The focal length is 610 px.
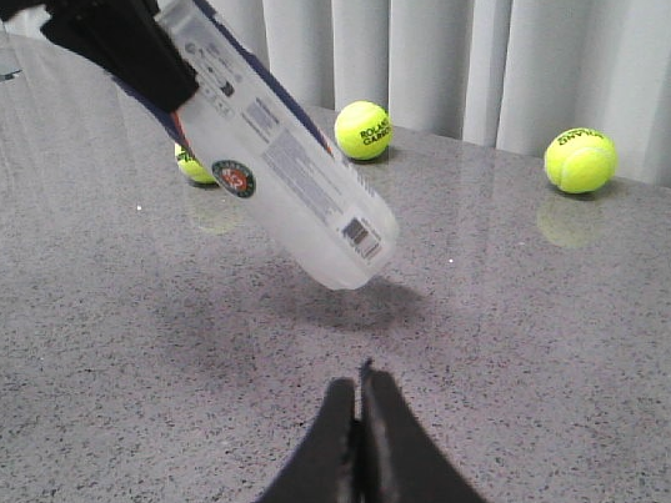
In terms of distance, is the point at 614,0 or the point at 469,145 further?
the point at 469,145

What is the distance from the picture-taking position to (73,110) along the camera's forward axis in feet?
3.094

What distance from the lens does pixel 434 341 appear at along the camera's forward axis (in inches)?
17.54

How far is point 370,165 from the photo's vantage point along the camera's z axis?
72.8 centimetres

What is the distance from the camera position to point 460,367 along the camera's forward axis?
16.57 inches

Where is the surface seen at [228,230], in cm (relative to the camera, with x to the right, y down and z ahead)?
(-10.4, -2.1, 60.1)

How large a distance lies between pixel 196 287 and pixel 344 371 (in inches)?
6.45

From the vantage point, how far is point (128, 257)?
0.565m

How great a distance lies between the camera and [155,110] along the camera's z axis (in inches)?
13.77

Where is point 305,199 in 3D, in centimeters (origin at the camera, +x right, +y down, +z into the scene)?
(-1.9, -3.3, 38.9)

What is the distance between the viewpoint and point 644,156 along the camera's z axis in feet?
2.125

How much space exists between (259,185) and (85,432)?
0.187 metres

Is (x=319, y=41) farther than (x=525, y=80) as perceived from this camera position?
Yes

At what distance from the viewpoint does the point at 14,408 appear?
408mm

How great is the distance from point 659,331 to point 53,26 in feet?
1.417

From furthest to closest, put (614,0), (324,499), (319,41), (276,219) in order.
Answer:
(319,41) → (614,0) → (276,219) → (324,499)

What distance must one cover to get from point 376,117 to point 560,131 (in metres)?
0.218

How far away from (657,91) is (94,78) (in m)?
0.903

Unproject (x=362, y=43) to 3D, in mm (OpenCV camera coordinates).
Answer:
(37, -281, 833)

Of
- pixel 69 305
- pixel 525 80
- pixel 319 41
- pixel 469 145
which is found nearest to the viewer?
pixel 69 305

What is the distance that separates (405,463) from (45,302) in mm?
493

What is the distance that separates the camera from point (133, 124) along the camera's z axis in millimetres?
881

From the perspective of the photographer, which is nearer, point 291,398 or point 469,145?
point 291,398
